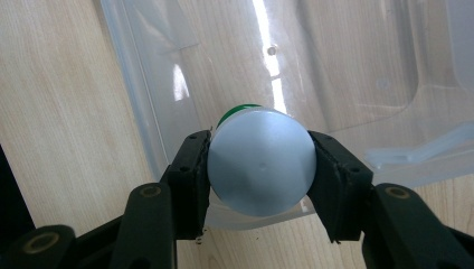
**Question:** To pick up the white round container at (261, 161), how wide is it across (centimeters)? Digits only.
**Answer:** 3.9

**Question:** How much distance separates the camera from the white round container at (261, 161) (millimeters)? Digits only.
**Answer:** 86

